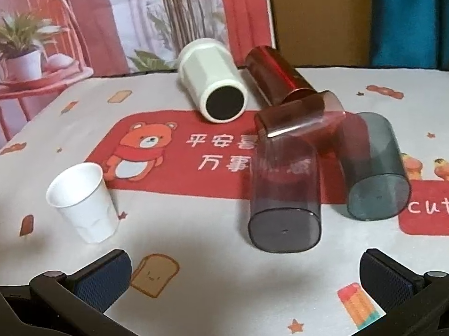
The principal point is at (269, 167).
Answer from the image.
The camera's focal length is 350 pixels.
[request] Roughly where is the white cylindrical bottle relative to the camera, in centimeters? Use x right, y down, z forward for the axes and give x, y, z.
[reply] (-5.7, -13.0, 46.2)
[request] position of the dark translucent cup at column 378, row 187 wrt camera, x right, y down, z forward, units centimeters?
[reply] (11.2, 1.7, 29.3)
